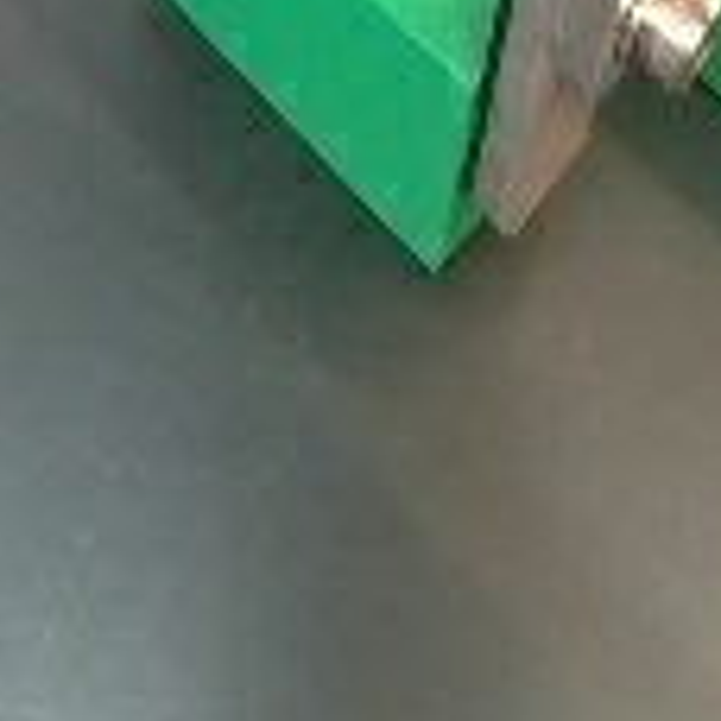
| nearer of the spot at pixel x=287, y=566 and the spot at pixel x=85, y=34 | the spot at pixel x=287, y=566 |
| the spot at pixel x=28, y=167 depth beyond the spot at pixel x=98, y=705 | 2.8 cm |
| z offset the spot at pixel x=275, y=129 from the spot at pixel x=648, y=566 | 2.1 cm |
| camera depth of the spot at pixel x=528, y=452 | 13.5 cm |
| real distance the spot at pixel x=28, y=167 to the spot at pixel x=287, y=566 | 6.0 cm |
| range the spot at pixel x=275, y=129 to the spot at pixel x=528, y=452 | 5.3 cm |
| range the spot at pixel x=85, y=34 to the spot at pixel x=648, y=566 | 10.2 cm |
